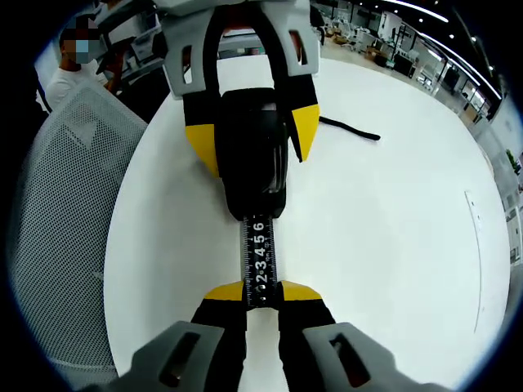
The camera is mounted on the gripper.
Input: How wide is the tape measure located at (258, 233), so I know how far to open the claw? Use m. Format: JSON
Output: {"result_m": 0.022}
